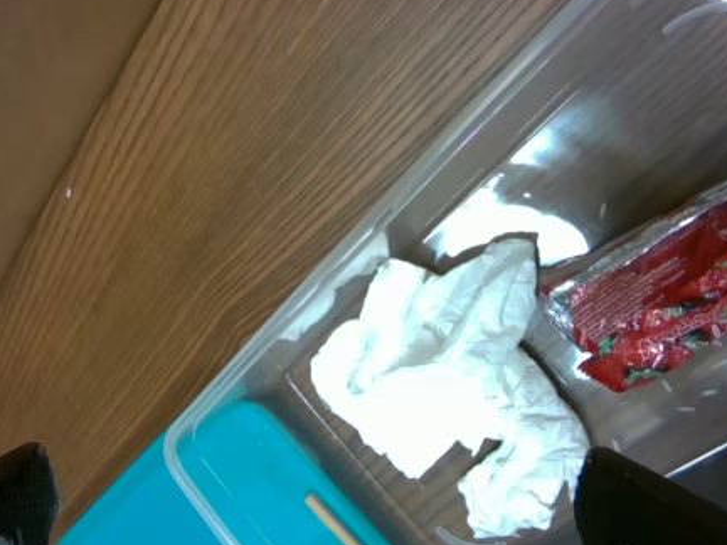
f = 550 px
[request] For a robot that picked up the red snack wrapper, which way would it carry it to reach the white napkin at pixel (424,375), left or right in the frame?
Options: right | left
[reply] left
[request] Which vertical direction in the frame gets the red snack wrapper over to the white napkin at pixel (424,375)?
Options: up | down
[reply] down
